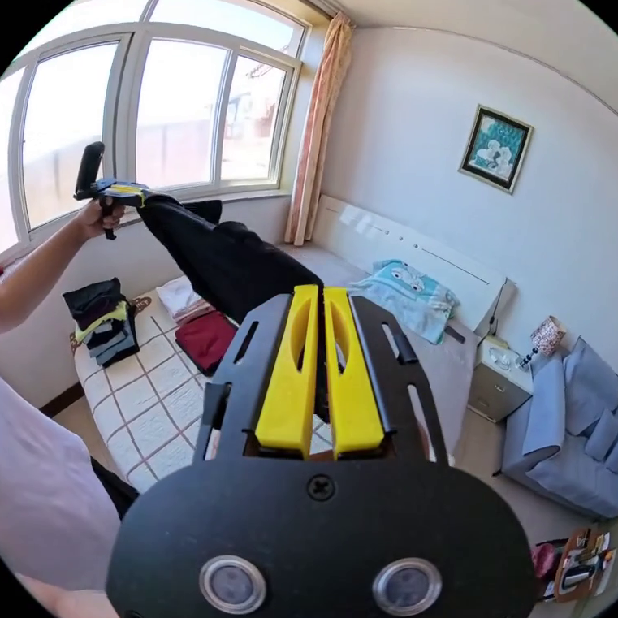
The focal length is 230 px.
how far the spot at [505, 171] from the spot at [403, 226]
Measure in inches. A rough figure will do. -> 36 in.
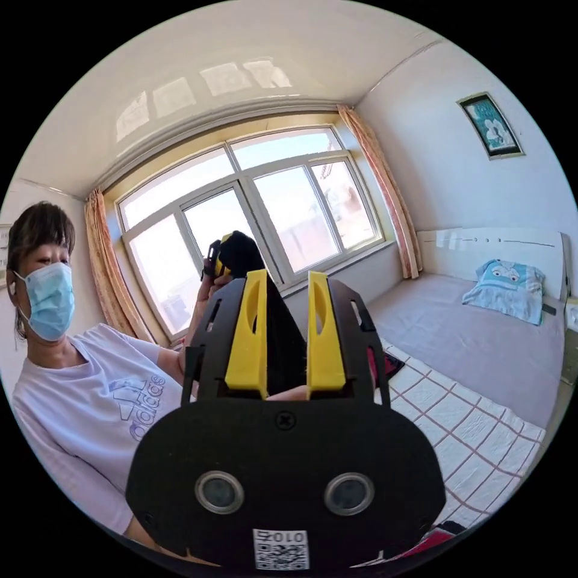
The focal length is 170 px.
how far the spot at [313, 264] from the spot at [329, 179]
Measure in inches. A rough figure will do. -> 39 in.
